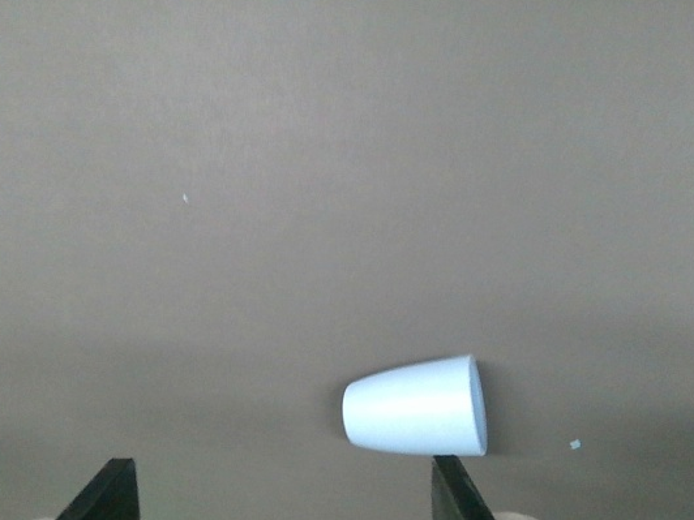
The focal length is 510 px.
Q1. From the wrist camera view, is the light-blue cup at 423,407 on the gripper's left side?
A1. no

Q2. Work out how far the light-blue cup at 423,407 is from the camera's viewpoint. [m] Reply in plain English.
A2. Looks like 0.385 m.

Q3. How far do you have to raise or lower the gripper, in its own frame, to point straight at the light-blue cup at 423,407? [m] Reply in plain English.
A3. Move the gripper 0.040 m down.

